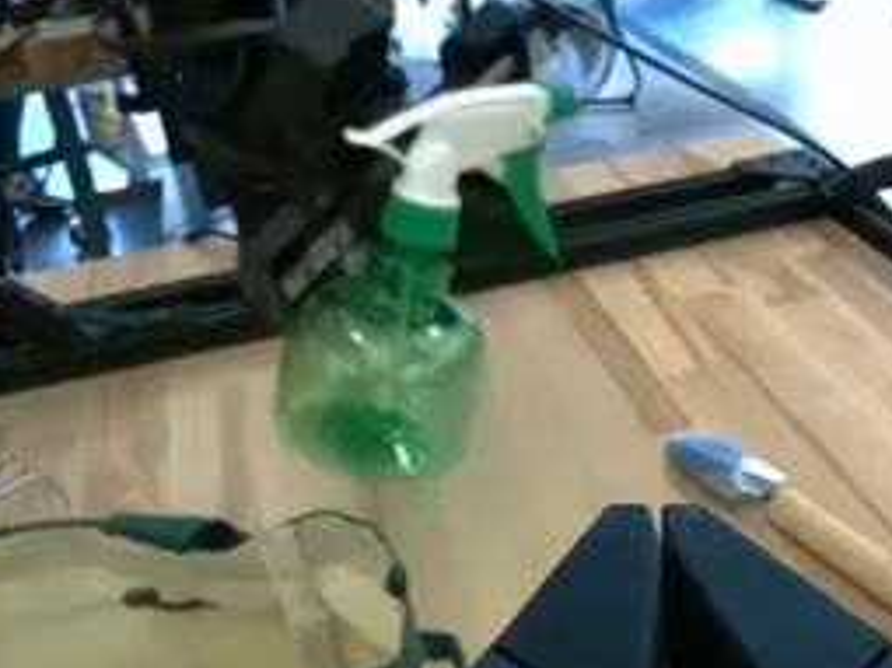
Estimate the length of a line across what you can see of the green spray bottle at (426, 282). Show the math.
True size: about 17.0 cm
Edges: (368, 474), (485, 89)
Apparent size = sqrt((485 - 368)^2 + (474 - 89)^2) = 402 px
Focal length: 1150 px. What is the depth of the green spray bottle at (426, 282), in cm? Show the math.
Depth = focal length * true size / apparent size = 1150 * 17.0 / 402 = 48.6 cm
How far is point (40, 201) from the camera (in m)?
2.729
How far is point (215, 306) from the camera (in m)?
0.712
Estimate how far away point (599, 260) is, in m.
0.758
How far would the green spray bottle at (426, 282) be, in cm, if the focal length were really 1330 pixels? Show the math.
Depth = focal length * true size / apparent size = 1330 * 17.0 / 402 = 56.2 cm
